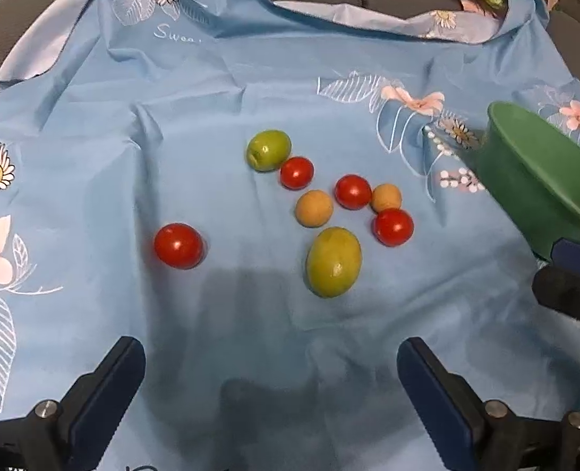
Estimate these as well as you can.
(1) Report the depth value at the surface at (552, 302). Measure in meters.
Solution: 0.10 m
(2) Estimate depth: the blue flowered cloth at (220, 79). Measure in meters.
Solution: 0.31 m
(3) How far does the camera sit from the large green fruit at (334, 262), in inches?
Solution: 7 in
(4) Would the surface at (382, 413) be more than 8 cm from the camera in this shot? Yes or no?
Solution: yes
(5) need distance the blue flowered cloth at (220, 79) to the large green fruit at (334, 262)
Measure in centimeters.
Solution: 24 cm
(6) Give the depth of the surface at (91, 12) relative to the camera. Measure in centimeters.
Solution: 37 cm
